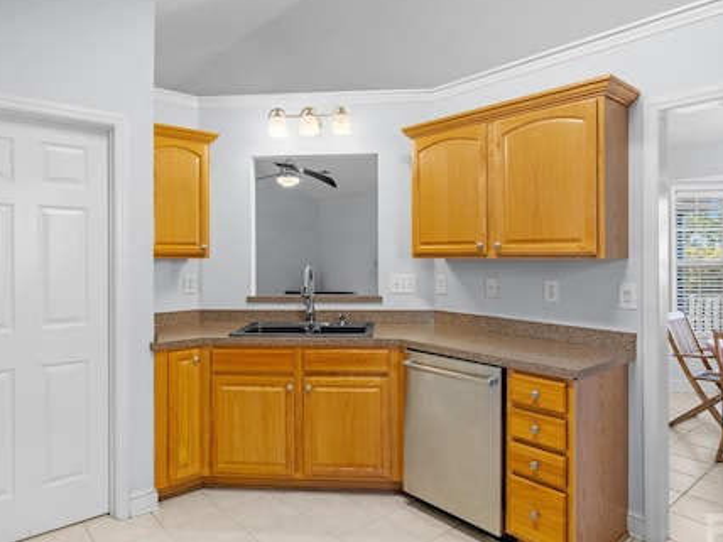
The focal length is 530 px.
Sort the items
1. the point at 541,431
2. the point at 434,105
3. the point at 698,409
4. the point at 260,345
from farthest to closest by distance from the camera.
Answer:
the point at 698,409 > the point at 434,105 > the point at 260,345 > the point at 541,431

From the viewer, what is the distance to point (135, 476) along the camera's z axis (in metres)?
2.67

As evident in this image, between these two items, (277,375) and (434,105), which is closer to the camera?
(277,375)

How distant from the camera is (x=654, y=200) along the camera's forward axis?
2.50 meters

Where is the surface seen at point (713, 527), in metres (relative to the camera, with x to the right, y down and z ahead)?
(1.71, 1.25, 2.71)

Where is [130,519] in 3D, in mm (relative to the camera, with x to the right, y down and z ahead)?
(-1144, 1224, 2624)

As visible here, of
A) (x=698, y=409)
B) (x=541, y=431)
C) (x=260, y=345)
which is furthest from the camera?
(x=698, y=409)

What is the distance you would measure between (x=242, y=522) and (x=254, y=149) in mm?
2263

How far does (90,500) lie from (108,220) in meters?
1.38

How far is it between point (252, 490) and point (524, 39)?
9.47 feet

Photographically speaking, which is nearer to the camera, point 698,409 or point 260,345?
point 260,345

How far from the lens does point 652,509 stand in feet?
8.32

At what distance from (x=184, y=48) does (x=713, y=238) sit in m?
5.16

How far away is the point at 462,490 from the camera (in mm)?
2583

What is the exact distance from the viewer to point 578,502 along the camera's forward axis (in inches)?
87.9

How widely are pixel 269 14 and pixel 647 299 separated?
8.40ft

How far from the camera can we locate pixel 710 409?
4.02 m

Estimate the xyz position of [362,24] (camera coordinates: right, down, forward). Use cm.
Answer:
(0, -145, 308)

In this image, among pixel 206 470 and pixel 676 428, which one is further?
pixel 676 428

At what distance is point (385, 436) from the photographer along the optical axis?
2878 mm

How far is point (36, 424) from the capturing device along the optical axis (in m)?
2.42

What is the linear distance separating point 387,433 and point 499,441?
2.15 feet

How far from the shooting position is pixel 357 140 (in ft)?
11.6
